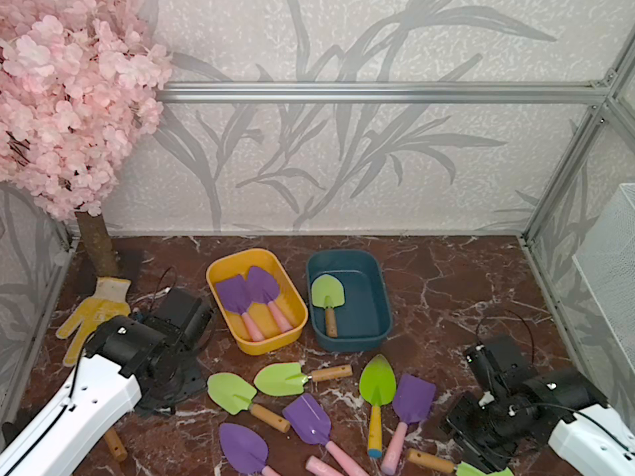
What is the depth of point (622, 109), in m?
0.94
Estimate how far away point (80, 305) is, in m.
1.10
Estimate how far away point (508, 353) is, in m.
0.63
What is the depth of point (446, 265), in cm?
117.2
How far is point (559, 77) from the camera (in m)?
0.96
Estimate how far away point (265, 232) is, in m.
1.25
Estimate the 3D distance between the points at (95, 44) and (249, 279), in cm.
57.1
